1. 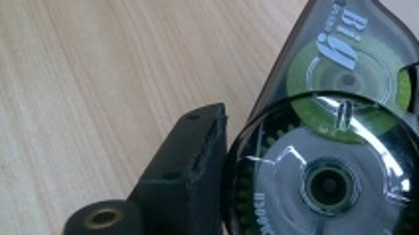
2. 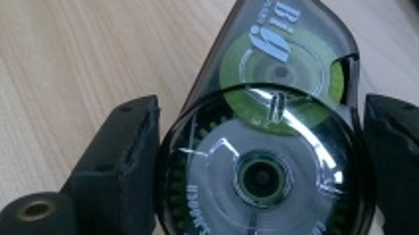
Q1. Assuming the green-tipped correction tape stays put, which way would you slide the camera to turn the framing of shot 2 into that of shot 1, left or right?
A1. Left

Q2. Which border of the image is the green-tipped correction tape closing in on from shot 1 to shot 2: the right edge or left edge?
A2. Left edge

